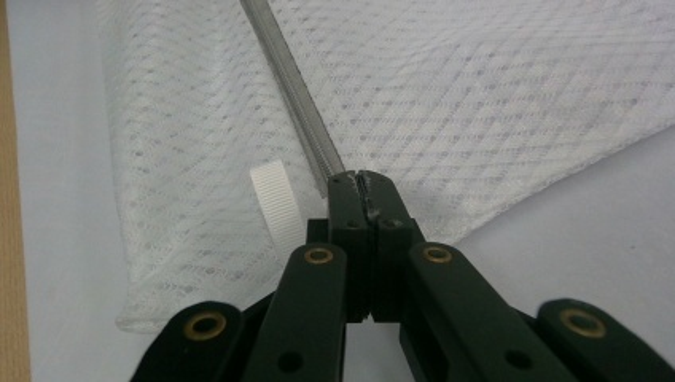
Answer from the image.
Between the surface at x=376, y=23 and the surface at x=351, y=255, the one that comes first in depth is the surface at x=351, y=255.
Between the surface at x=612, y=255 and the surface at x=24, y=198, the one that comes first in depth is the surface at x=612, y=255.
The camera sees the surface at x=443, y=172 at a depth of 103 millimeters.
